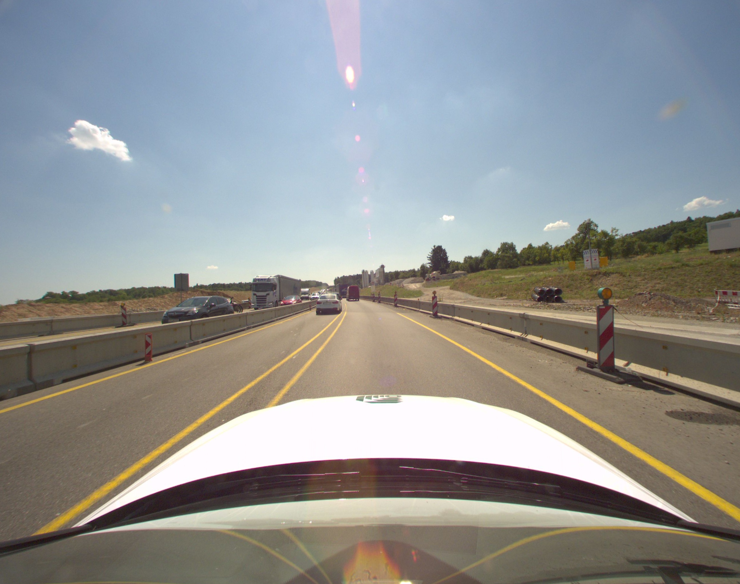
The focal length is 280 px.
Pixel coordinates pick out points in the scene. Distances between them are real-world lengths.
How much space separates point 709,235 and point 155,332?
4479 centimetres

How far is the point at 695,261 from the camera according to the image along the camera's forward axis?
26.7m

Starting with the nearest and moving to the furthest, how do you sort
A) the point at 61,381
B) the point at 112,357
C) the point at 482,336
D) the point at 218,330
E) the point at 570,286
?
1. the point at 61,381
2. the point at 112,357
3. the point at 482,336
4. the point at 218,330
5. the point at 570,286

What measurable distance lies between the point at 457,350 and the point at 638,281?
106ft

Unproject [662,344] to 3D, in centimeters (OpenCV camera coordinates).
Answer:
(435, 81, 419)

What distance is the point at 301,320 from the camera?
54.0 ft

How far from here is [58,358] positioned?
519 centimetres

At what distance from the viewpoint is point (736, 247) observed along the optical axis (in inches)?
1037

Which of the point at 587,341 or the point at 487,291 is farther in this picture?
the point at 487,291

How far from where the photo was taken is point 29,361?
476 cm

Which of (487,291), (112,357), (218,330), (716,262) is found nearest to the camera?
(112,357)

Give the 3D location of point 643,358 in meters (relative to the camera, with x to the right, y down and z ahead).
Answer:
(4.34, 1.09, 4.48)

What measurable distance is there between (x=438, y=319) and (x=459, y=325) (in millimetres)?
2645

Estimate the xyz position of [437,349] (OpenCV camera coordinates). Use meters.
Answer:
(1.62, 1.50, 7.16)

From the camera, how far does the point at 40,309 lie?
172 feet

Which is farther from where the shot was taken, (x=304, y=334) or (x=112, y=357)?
(x=304, y=334)

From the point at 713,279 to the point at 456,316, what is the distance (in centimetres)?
2689

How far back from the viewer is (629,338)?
472 cm

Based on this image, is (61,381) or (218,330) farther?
(218,330)

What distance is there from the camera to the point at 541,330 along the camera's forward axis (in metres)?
7.19

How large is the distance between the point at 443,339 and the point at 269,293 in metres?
27.0

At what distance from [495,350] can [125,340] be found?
8.84m

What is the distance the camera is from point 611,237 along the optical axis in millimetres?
78175
